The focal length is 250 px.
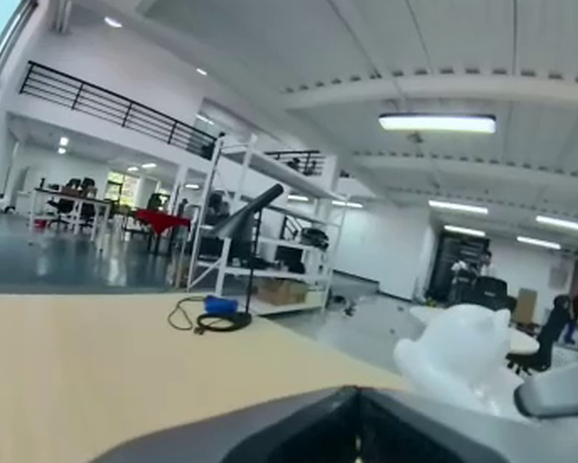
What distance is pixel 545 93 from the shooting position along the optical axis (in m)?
1.189

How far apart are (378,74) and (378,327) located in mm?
3154

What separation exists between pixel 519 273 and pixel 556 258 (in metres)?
0.922

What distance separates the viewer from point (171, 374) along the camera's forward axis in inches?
19.05

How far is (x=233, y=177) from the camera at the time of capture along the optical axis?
7.322 meters

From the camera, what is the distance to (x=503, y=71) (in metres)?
1.418

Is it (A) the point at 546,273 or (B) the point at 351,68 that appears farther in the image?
(A) the point at 546,273

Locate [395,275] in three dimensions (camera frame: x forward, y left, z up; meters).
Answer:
(5.169, -2.314, -0.946)

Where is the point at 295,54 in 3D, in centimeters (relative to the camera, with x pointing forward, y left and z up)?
(225.6, 0.5, 169.7)

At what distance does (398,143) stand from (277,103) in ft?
5.799

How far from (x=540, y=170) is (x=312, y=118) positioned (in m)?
3.203

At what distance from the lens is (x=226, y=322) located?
836mm

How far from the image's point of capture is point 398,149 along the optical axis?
140.37 inches

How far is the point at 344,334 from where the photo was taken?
2833 millimetres

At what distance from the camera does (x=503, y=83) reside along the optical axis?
1.416 metres

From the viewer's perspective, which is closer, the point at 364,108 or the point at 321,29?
the point at 321,29

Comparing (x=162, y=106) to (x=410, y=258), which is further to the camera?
(x=162, y=106)

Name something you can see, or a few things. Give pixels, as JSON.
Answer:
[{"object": "dish", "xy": [459, 349]}]
